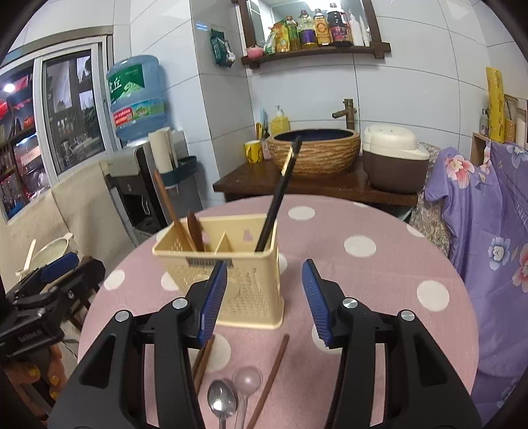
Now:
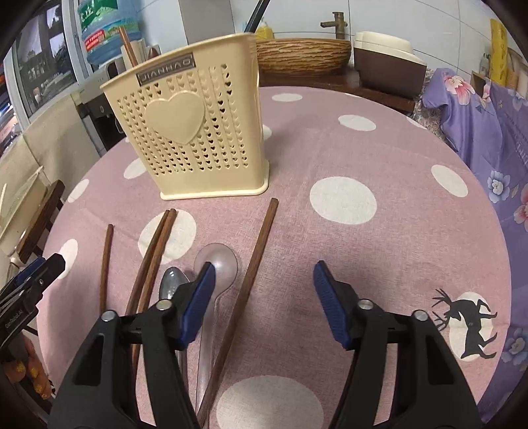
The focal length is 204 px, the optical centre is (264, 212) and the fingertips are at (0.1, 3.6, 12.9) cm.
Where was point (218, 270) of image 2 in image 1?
[247, 382]
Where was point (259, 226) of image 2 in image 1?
[275, 354]
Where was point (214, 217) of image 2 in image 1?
[243, 344]
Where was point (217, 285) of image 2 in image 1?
[246, 391]
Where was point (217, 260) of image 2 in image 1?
[246, 376]
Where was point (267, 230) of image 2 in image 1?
[280, 358]
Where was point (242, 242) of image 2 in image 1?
[263, 364]
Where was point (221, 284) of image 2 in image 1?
[249, 390]
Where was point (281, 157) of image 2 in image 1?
[294, 293]
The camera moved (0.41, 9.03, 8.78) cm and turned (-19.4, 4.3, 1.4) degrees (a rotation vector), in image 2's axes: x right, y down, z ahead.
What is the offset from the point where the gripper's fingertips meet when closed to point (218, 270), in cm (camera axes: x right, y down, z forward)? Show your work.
Same point in image 1: (247, 382)
Lens distortion: large, but it has little effect on this depth
Without the rotation = (247, 382) rotated by (19.4, -4.3, -1.4) degrees = (239, 289)
Shift in x = 239 − 218 = 21 px
Pixels from centre = 239 − 264 = -25 px
Depth = (focal length × move right − pixels from centre × move ahead) ÷ shift = (204 × 0.41 − (-25) × 8.78) ÷ 21 = (83.64 − (-219.5)) ÷ 21 = 303.14 ÷ 21 = 14.4 cm
Right of the camera ≈ -3.4 cm
Down from the camera ≈ 4.2 cm
Offset = (right, down, depth) − fingertips = (-3.4, 4.2, 14.4) − (0.1, 3.6, 12.9) = (-3.5, 0.6, 1.5) cm
Is that point where the fingertips would close? maybe
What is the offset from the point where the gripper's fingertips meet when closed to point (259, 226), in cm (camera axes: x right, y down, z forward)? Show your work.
Same point in image 1: (275, 354)
Lens distortion: too large to triangulate
Depth by eye ≈ 18.4 cm
Right of the camera = (x − centre x) × depth ÷ focal length = (259 − 264) × 18.4 ÷ 204 = -0.5 cm
Down from the camera = (y − centre y) × depth ÷ focal length = (226 − 212) × 18.4 ÷ 204 = 1.3 cm
Offset = (right, down, depth) − fingertips = (-0.5, 1.3, 18.4) − (0.1, 3.6, 12.9) = (-0.6, -2.3, 5.5) cm
Is that point where the fingertips would close? no
